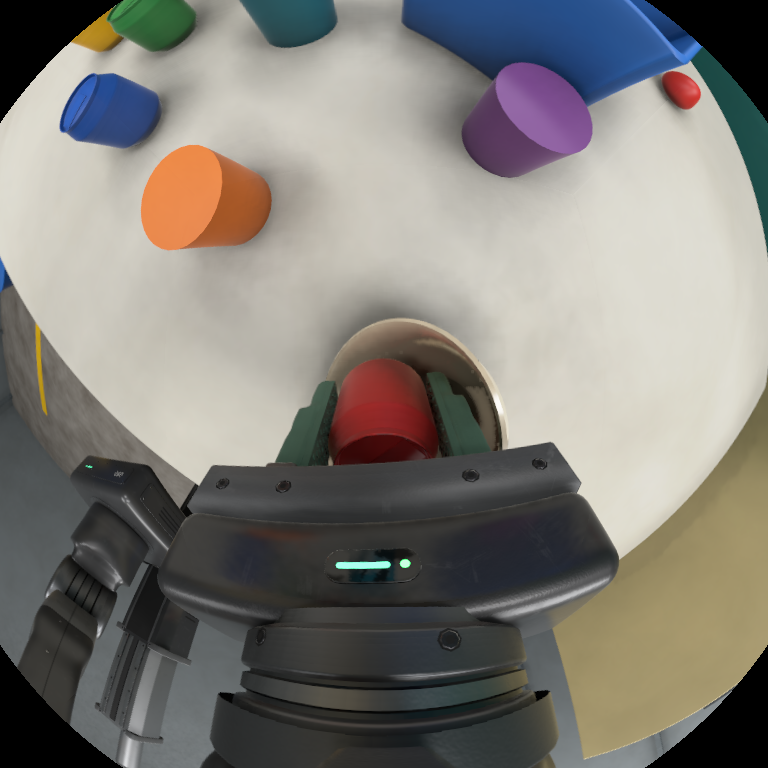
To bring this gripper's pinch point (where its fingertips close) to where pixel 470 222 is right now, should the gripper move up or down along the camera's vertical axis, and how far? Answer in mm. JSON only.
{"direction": "up", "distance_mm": 101}

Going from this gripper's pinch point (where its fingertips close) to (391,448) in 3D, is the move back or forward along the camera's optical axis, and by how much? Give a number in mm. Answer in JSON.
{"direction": "back", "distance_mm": 54}

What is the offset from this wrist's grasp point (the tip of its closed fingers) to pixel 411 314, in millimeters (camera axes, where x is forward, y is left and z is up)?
(6, -18, 47)

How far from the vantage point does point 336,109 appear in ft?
0.36

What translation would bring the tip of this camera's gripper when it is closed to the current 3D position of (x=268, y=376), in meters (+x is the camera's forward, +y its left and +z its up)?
(0.024, 0.081, 0.010)

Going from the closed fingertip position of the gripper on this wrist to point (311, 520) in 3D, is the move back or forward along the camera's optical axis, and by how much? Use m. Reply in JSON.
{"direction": "back", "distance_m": 0.103}

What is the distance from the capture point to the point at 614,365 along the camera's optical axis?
7.25 inches

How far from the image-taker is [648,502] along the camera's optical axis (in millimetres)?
295

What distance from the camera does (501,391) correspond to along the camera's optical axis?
0.19 meters

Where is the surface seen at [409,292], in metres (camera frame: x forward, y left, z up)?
(0.163, -0.015, 0.056)

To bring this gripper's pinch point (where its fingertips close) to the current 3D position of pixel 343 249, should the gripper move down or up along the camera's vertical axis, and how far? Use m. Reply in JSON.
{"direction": "up", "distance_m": 0.084}

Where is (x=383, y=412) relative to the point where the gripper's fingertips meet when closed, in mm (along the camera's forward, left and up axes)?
(-52, -1, -7)

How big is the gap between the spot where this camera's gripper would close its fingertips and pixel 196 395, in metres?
0.16

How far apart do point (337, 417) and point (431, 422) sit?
0.04 metres

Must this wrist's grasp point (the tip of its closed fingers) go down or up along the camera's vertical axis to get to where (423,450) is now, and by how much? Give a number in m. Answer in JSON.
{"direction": "down", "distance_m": 0.023}

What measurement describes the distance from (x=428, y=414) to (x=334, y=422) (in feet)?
0.14

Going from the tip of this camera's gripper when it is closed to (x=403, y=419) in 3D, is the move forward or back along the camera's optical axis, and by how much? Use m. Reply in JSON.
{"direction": "back", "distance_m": 0.053}

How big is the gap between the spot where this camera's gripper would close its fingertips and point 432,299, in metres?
0.06

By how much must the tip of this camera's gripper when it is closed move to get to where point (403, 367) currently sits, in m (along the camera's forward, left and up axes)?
(-0.011, -0.012, 0.013)

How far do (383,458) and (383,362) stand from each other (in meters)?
0.06
